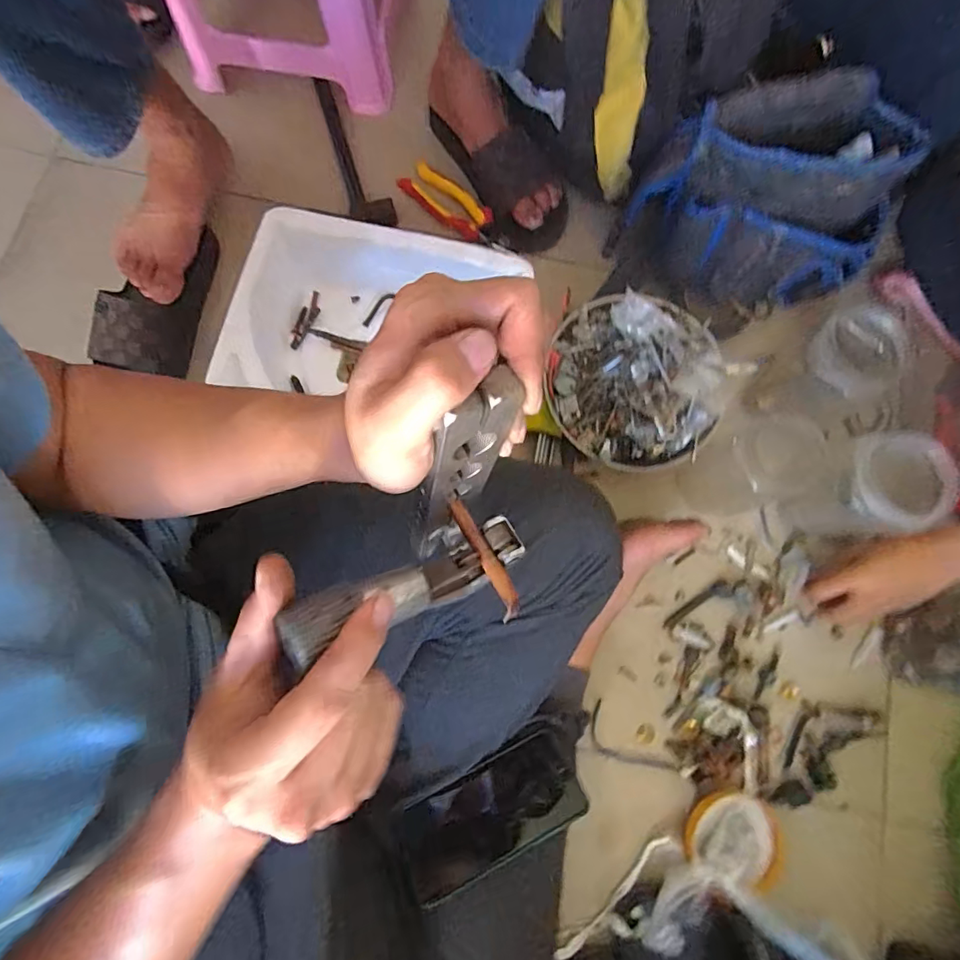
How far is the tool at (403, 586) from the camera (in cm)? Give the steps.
Opposite edges: (278, 650), (515, 531)
True size parallel to the image plane ≈ 13.1 cm
Size in pixels = √((515 − 278)² + (650 − 531)²) = 265 px
Focal length ≈ 500 px
Distance from the camera = focal length × true size ÷ size in pixels = 500 × 13.1 ÷ 265 = 24.7 cm
